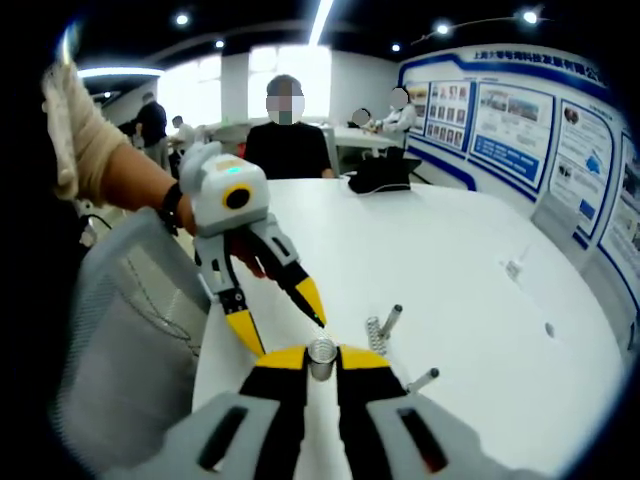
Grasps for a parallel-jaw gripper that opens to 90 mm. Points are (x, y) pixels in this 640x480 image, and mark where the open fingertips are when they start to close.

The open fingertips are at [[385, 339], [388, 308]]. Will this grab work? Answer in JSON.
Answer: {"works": true}

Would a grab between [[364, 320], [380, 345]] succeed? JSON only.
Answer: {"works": false, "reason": "misses"}

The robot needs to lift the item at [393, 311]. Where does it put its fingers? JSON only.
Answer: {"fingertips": [[374, 318], [405, 330]]}

